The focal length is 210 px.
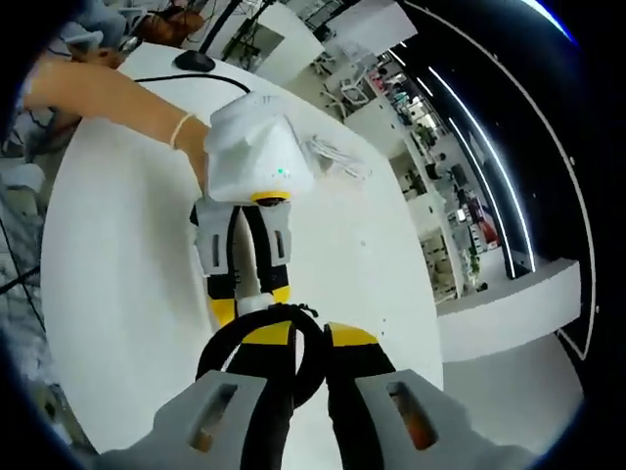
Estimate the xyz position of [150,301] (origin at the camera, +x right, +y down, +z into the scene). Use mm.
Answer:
(-173, 71, 165)

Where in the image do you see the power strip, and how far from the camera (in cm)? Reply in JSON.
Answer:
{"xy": [256, 303], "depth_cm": 17.5}

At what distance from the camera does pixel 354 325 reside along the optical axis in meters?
0.380

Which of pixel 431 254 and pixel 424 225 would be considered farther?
pixel 431 254

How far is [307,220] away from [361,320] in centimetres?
23.4

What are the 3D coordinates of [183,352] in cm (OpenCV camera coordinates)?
(-14.1, 12.9, 17.0)

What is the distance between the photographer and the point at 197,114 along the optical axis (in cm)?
27.9

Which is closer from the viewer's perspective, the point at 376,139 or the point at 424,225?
the point at 424,225

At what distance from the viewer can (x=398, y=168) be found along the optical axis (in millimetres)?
3024

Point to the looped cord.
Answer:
[217,360]

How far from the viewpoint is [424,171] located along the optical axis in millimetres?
2414

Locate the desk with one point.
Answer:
(117, 294)

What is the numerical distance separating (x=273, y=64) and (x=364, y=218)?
1.916 m

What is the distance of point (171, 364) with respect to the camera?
15.3 centimetres

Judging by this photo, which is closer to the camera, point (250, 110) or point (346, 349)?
point (346, 349)

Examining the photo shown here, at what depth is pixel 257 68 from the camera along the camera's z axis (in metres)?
1.462

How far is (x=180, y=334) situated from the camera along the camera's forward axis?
0.177 m

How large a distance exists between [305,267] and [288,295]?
5.54 inches

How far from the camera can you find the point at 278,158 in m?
0.123

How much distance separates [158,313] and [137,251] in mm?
73
